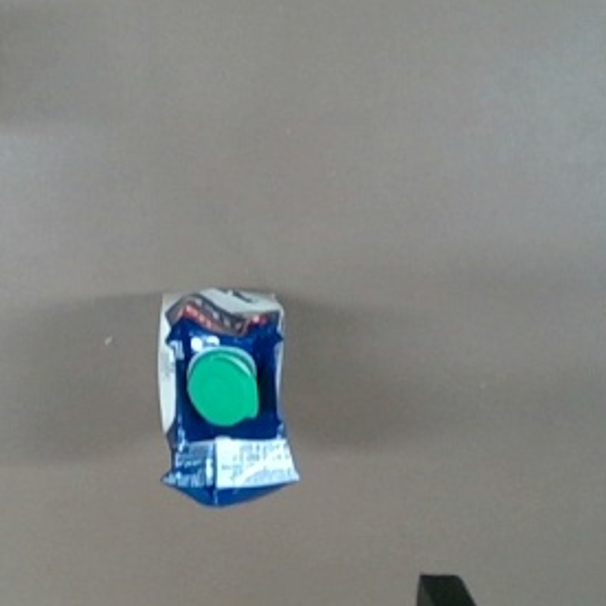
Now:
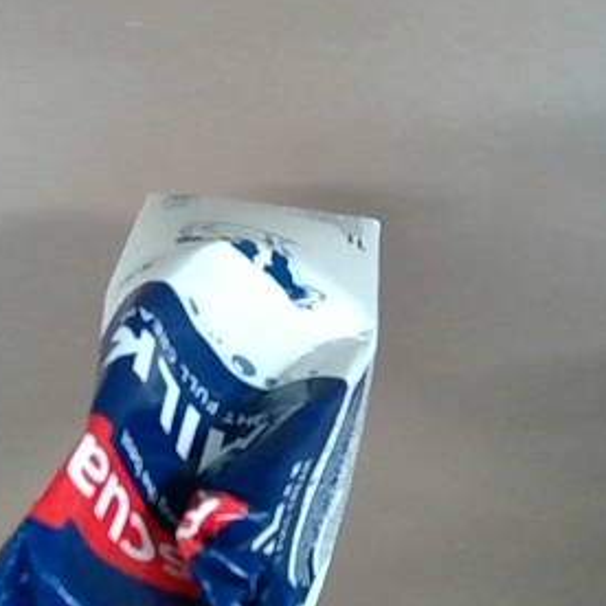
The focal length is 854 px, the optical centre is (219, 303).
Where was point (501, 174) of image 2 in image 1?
[518, 121]
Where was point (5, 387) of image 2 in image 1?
[174, 251]
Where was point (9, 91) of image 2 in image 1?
[195, 47]
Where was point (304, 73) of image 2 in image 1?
[390, 46]
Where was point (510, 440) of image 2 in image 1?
[520, 308]
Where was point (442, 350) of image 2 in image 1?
[475, 240]
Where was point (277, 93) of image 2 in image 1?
[372, 58]
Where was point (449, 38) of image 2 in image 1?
[486, 28]
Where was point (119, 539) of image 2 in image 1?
moved
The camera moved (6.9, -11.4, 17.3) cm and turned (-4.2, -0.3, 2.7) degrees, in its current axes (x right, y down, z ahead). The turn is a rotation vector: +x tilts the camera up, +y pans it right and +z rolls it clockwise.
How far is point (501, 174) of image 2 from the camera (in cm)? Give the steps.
Same point in image 1: (518, 121)
Lens distortion: small
With the camera's turn undone = (518, 121) rotated by (4.2, 0.3, -2.7) degrees = (518, 40)
Parallax in y = 40 - 174 = -134 px
Pixels from centre = 40 - 303 = -263 px
Depth = (focal length * move down - pixels from centre * move ahead) / parallax = (854 * (-11.4) - (-263) * 17.3) / (-134) = (-9735.6 - (-4549.9)) / (-134) = -5185.7 / (-134) = 38.7 cm
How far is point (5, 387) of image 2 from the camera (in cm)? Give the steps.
Same point in image 1: (174, 251)
Lens distortion: small
With the camera's turn undone = (174, 251) rotated by (4.2, 0.3, -2.7) degrees = (174, 190)
Parallax in y = 190 - 387 = -197 px
Pixels from centre = 190 - 303 = -113 px
Depth = (focal length * move down - pixels from centre * move ahead) / parallax = (854 * (-11.4) - (-113) * 17.3) / (-197) = (-9735.6 - (-1954.9)) / (-197) = -7780.7 / (-197) = 39.5 cm
